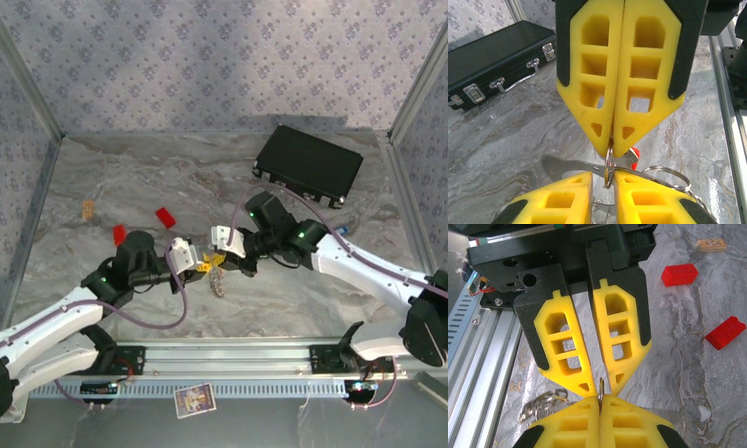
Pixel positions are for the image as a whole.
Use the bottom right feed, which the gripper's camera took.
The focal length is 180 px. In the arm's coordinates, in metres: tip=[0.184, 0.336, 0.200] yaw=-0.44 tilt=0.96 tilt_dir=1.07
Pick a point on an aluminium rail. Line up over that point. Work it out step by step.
Aluminium rail: pixel (490, 345)
Spot straight below the gripper: (589, 427)
Error right in the image: about -0.166 m
Error up in the image: about 0.122 m
Image right, in the arm's axes = (cos(yaw), sin(yaw)) = (cos(-0.44), sin(-0.44)) = (0.905, -0.426)
Image up, in the arm's axes = (-sin(yaw), cos(yaw)) = (0.426, 0.905)
Move = error right * image right + error up * image up = -0.166 * (0.905, -0.426) + 0.122 * (0.426, 0.905) = (-0.098, 0.181) m
New position = tip + move = (0.184, 0.336) + (-0.098, 0.181) = (0.086, 0.517) m
Length of the move = sqrt((-0.098)^2 + 0.181^2) = 0.206 m
Lined up before the move (within 0.02 m)? 0.206 >= 0.02, so no
